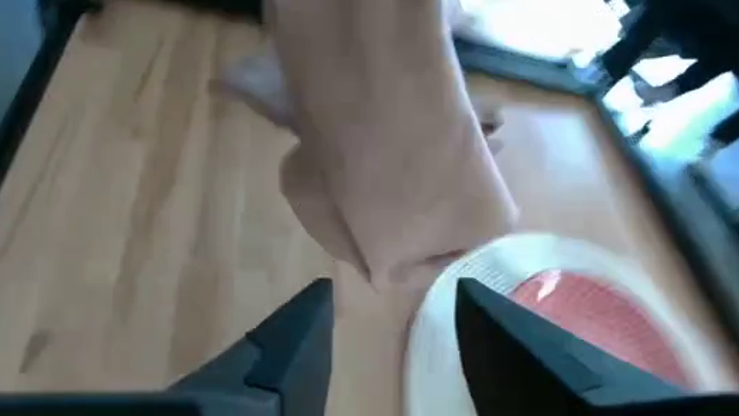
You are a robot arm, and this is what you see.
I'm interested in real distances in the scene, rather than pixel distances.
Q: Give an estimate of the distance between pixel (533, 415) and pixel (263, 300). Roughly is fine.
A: Approximately 31 centimetres.
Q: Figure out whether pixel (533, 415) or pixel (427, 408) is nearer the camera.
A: Pixel (533, 415) is closer.
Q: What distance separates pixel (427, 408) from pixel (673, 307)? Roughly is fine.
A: Around 35 centimetres.
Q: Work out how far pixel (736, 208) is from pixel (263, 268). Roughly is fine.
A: Somewhere around 247 centimetres.
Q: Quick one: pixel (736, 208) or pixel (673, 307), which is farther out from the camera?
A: I think pixel (736, 208).
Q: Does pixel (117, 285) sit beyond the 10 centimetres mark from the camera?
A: yes
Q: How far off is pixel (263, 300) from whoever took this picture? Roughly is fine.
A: Pixel (263, 300) sits about 36 centimetres away.
